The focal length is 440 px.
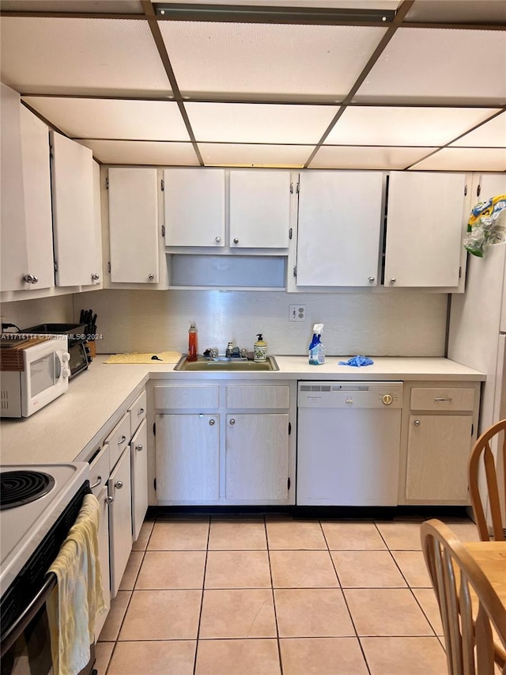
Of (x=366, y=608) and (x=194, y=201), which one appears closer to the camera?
(x=366, y=608)

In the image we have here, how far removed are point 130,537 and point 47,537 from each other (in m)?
1.21

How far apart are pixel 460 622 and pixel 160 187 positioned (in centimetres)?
257

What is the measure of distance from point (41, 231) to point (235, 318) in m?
1.56

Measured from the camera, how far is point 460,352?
295cm

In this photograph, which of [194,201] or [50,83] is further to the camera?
[194,201]

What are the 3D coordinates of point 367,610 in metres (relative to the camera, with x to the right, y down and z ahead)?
(0.52, 1.24, 2.00)

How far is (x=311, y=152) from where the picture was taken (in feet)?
8.13

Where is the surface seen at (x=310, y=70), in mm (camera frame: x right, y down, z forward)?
(199, -926, 1530)

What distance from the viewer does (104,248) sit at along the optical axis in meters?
2.76

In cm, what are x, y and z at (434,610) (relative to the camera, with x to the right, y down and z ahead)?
(83, 125, 201)

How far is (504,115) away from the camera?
188 centimetres

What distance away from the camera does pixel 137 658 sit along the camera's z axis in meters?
1.74

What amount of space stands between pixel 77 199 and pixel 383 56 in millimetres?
1542

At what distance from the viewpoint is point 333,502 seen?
2.74m

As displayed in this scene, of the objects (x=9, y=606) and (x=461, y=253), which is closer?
(x=9, y=606)

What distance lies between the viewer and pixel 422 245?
110 inches

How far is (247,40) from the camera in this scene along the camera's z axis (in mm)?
1346

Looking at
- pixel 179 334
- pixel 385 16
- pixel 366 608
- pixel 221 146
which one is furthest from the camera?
pixel 179 334

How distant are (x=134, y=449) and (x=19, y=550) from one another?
1.27 m

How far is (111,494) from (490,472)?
145cm

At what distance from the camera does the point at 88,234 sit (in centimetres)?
238

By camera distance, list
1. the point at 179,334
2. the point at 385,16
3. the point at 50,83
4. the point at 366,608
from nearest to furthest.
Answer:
the point at 385,16
the point at 50,83
the point at 366,608
the point at 179,334
